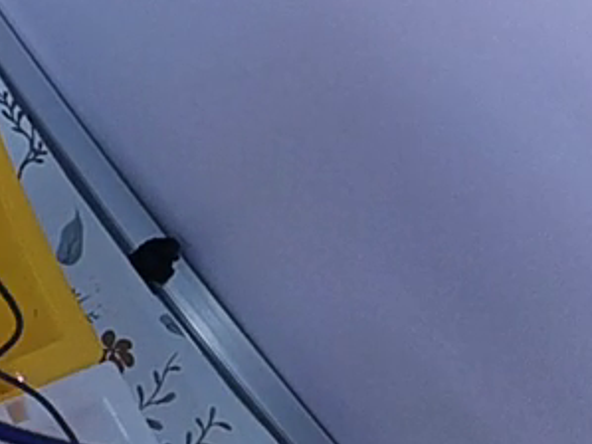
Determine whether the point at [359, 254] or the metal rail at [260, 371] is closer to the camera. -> The point at [359, 254].
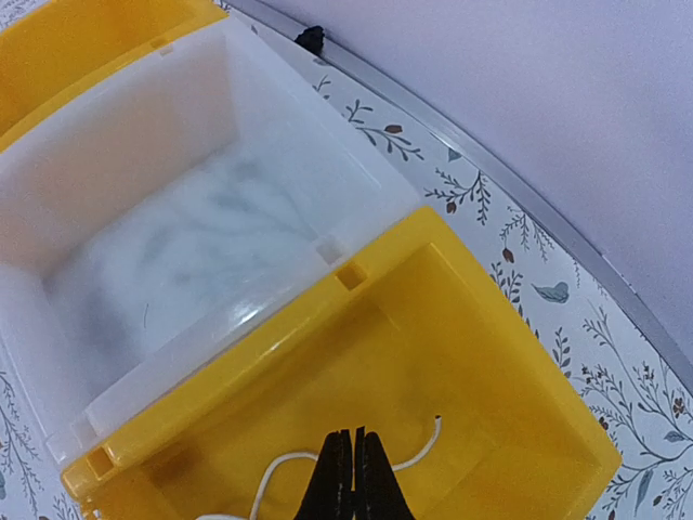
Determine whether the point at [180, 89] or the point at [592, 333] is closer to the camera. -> The point at [180, 89].
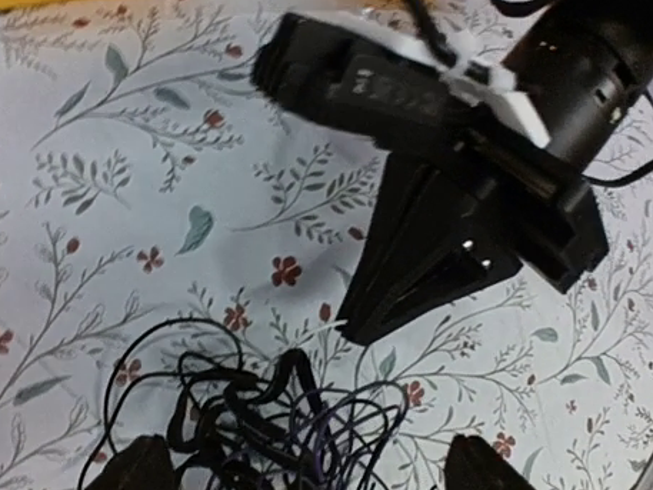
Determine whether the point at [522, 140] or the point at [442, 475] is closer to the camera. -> The point at [522, 140].
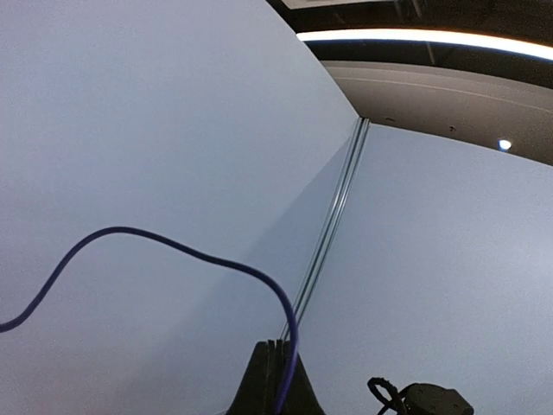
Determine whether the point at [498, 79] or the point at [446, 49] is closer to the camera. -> The point at [498, 79].
